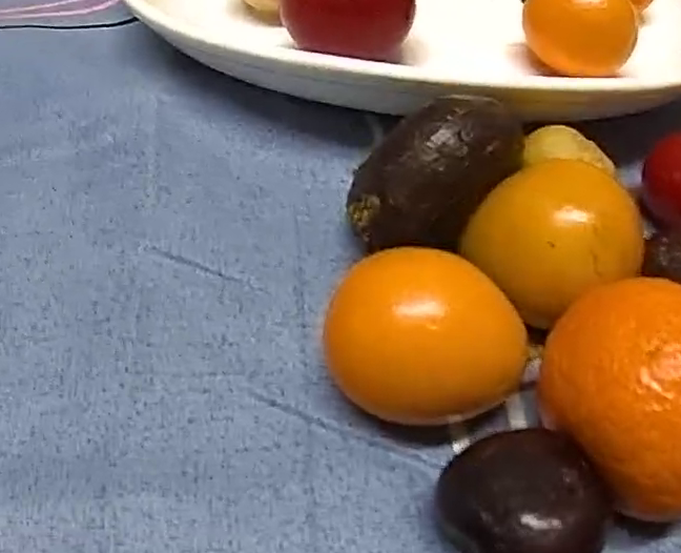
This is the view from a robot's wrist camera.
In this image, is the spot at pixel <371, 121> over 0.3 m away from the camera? no
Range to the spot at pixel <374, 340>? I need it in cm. About 11.2 cm from the camera.
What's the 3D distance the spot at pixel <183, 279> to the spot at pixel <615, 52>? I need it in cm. I get 15.0 cm.
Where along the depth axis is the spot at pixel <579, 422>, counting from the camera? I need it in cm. 9.9 cm, roughly.
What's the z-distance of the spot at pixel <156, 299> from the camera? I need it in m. 0.151 m.
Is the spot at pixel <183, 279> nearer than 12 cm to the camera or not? no
